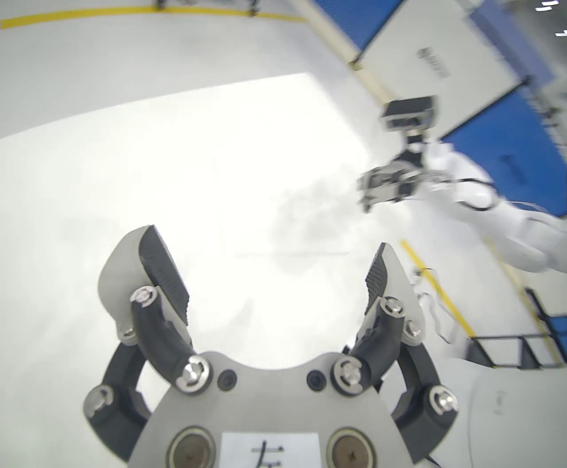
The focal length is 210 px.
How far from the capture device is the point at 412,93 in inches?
94.23

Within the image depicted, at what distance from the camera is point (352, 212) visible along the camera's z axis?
0.538 metres

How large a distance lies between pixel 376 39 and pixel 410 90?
27.65 inches

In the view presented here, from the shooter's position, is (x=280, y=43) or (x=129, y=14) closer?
(x=129, y=14)

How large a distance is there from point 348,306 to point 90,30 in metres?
1.976

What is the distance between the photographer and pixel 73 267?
0.833 ft

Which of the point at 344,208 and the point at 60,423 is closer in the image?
the point at 60,423

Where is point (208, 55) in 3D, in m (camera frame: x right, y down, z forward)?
(-0.479, -1.276, 1.449)

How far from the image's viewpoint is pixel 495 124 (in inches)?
80.05

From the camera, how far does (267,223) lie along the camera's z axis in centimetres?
40.6

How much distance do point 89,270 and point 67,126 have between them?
0.747ft

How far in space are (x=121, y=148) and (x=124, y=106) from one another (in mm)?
90

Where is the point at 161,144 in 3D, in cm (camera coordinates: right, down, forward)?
(-19.9, -15.5, 35.9)

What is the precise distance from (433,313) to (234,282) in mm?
1986

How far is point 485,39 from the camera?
170.8 cm

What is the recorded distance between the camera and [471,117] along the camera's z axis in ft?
7.116

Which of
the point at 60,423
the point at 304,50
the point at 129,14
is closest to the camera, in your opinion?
the point at 60,423

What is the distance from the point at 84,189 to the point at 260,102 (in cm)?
41.4

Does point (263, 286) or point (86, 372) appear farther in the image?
point (263, 286)

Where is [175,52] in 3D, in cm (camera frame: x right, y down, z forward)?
(-66.3, -119.5, 132.6)

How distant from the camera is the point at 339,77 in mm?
2246

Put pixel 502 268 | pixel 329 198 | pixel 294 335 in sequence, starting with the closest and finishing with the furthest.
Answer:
1. pixel 294 335
2. pixel 329 198
3. pixel 502 268

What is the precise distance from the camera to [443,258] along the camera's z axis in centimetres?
199.4
